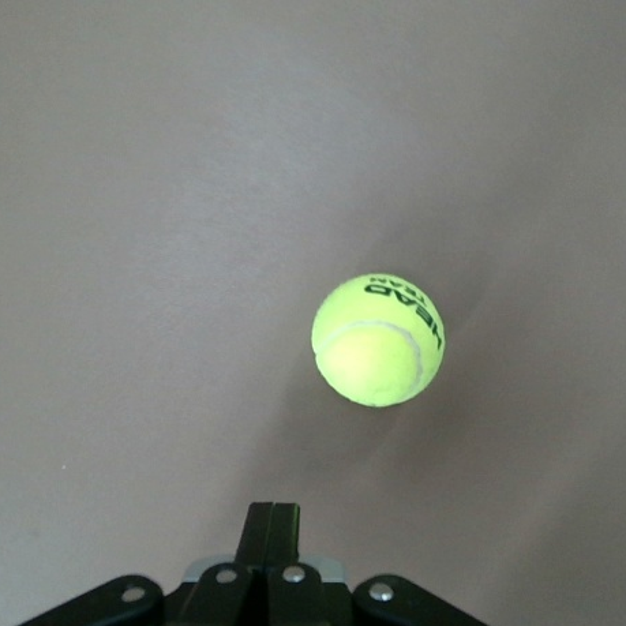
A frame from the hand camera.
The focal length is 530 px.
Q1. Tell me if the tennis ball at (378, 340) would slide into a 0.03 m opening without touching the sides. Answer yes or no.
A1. No.

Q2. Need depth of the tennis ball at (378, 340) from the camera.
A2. 9.5 in.

